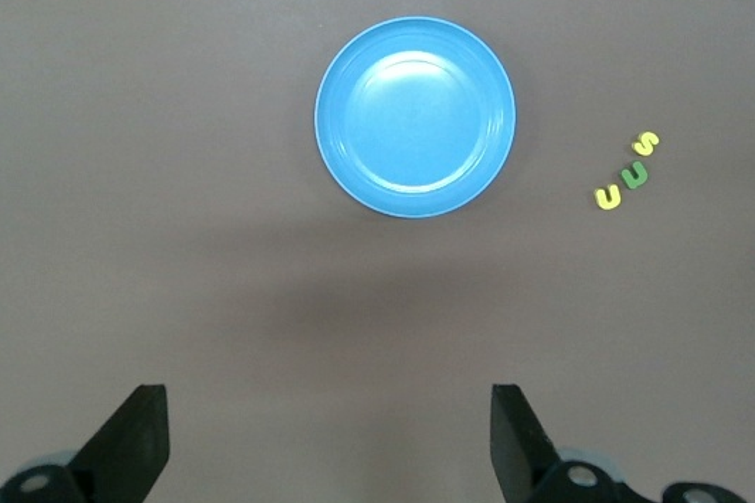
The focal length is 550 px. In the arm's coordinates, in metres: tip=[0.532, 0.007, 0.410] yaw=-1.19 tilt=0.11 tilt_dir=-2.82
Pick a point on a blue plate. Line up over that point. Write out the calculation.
Blue plate: pixel (415, 101)
Where the gripper would land: (358, 171)
Offset right in the image ~ 0.060 m
Offset up in the image ~ 0.070 m
Image right, in the arm's axes = (cos(yaw), sin(yaw)) = (cos(-1.19), sin(-1.19)) = (0.372, -0.928)
Image up, in the arm's axes = (-sin(yaw), cos(yaw)) = (0.928, 0.372)
Move = offset right * image right + offset up * image up = 0.060 * (0.372, -0.928) + 0.070 * (0.928, 0.372) = (0.087, -0.030) m
New position = tip + move = (0.532, 0.007) + (0.087, -0.030) = (0.619, -0.023) m
Length of the move = sqrt(0.087**2 + (-0.030)**2) = 0.092 m
Lined up before the move (within 0.02 m)? 0.092 >= 0.02, so no
